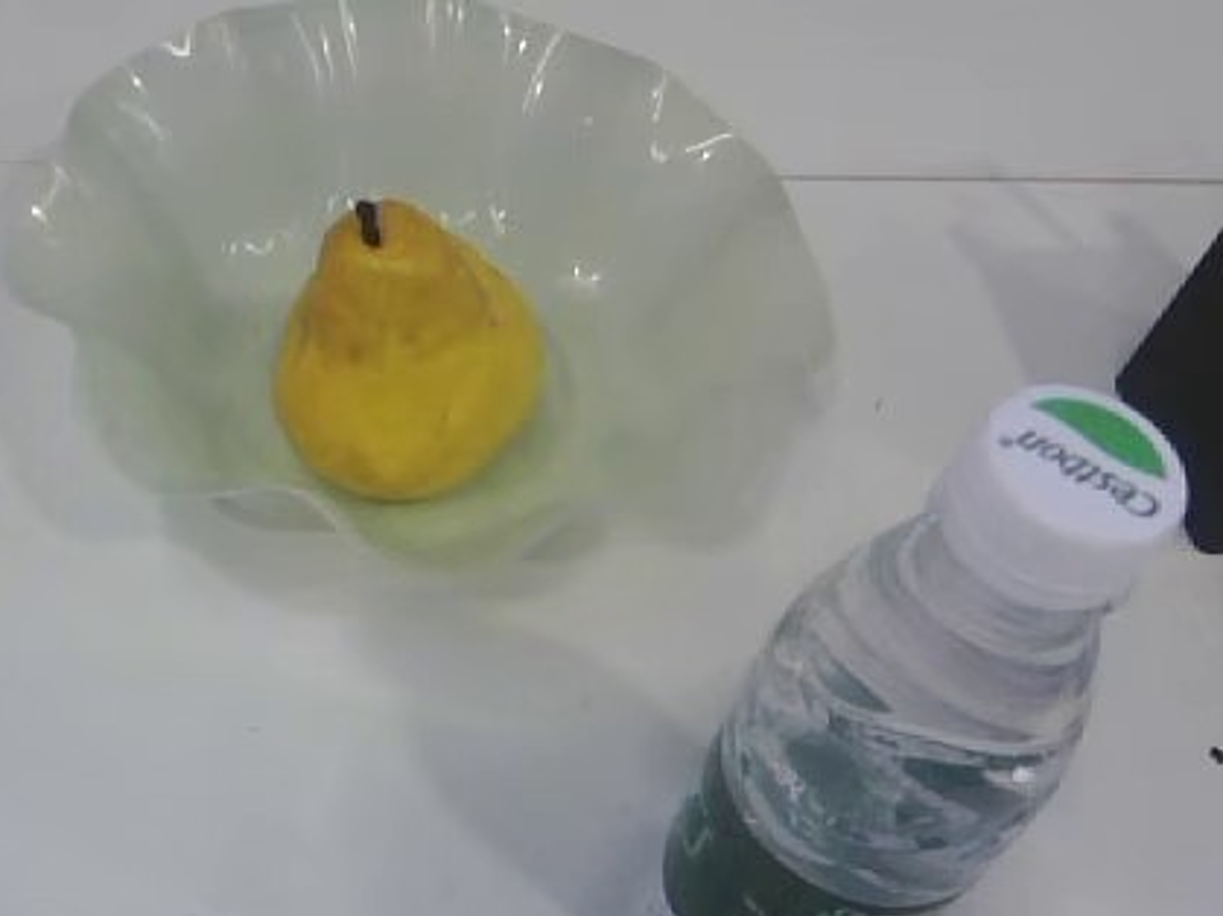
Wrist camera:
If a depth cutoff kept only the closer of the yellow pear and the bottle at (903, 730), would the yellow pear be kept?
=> no
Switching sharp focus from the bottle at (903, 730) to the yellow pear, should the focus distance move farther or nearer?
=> farther
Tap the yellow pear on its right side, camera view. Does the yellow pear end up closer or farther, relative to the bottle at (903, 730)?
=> farther
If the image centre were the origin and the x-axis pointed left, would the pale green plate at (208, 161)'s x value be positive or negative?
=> positive
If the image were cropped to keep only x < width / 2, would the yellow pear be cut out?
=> no
